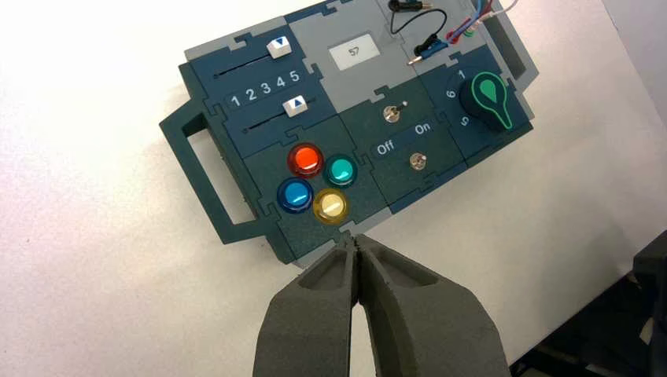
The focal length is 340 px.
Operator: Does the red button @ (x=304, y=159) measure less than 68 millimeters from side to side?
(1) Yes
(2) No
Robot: (1) Yes
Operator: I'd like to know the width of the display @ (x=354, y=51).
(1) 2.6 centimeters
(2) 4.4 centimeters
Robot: (1) 2.6 centimeters
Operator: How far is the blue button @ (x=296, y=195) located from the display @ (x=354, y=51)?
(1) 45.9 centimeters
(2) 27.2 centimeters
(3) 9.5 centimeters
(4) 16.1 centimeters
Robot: (4) 16.1 centimeters
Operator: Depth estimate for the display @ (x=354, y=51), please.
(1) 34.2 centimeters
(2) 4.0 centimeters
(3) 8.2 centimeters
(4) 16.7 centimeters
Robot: (1) 34.2 centimeters
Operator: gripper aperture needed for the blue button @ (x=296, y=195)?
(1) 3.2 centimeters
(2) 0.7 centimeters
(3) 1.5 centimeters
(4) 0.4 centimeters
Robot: (1) 3.2 centimeters
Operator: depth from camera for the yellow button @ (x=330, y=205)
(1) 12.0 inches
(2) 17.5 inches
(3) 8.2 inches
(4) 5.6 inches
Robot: (1) 12.0 inches
